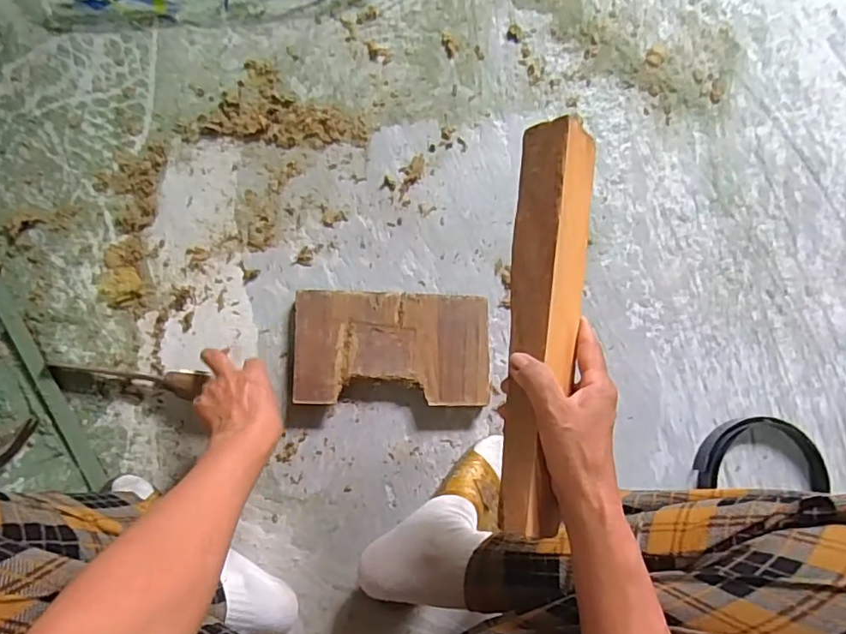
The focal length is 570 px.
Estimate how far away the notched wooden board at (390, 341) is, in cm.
64.7
